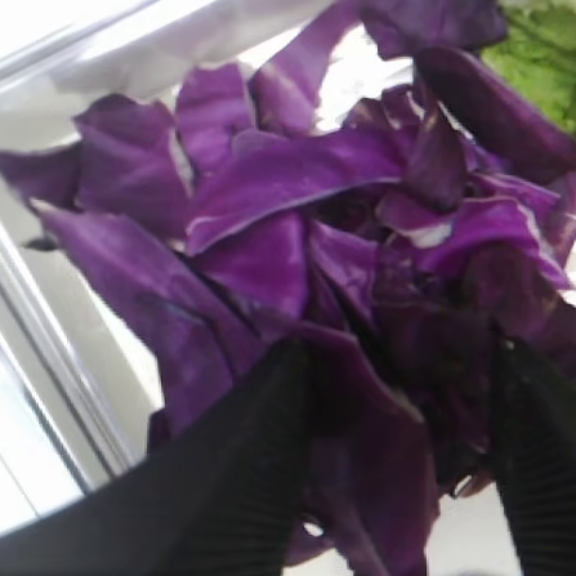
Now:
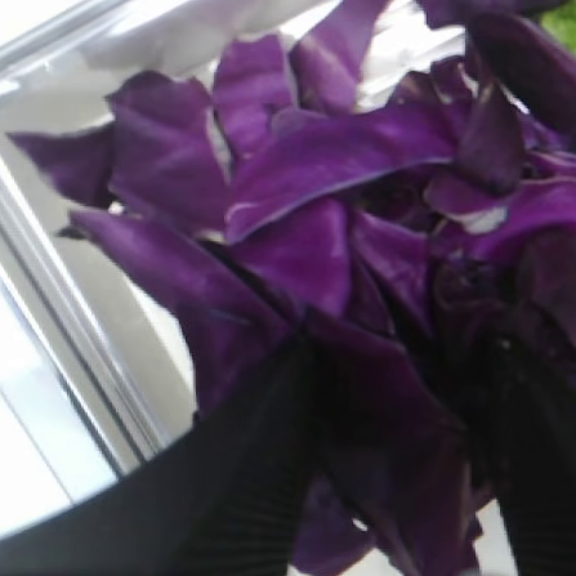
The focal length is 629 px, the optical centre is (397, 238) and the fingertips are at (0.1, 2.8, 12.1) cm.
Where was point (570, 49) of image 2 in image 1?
[507, 81]
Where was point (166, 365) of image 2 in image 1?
[125, 370]
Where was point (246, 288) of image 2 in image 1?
[210, 293]
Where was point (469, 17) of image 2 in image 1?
[417, 50]
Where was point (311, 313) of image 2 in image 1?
[269, 316]
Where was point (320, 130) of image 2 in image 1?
[278, 150]
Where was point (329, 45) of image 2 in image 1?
[287, 73]
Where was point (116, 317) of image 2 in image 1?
[79, 325]
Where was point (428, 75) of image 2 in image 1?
[379, 102]
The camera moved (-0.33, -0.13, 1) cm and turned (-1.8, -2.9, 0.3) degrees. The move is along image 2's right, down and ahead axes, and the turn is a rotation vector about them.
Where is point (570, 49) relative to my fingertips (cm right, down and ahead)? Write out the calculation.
Match in image 1: (507, 81)
Lens distortion: small, but the parallax is too slight for a reliable depth
Estimated depth ≈ 12.7 cm
Right of the camera = (x - centre x) * depth / focal length = (570 - 397) * 12.7 / 629 = 3.5 cm
Down from the camera = (y - centre y) * depth / focal length = (49 - 238) * 12.7 / 629 = -3.8 cm
Offset = (right, down, depth) - fingertips = (3.5, -3.8, 12.7) - (0.1, 2.8, 12.1) = (3.4, -6.6, 0.6) cm
If I closed now, would that point be between the fingertips? no
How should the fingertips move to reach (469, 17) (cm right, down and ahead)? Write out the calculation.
Match in image 1: (417, 50)
Lens distortion: small
With the camera's turn undone = (417, 50) rotated by (1.8, 2.9, -0.3) degrees = (448, 27)
Parallax in x = 448 - 469 = -21 px
Pixels from centre = 448 - 397 = 51 px
Depth = (focal length * move right - pixels from centre * move ahead) / parallax = (629 * (-0.33) - 51 * 1) / (-21) = (-207.57 - 51) / (-21) = -258.57 / (-21) = 12.3 cm
Right of the camera = (x - centre x) * depth / focal length = (469 - 397) * 12.3 / 629 = 1.4 cm
Down from the camera = (y - centre y) * depth / focal length = (17 - 238) * 12.3 / 629 = -4.3 cm
Offset = (right, down, depth) - fingertips = (1.4, -4.3, 12.3) - (0.1, 2.8, 12.1) = (1.3, -7.1, 0.2) cm
If I closed now, would that point be between the fingertips? no
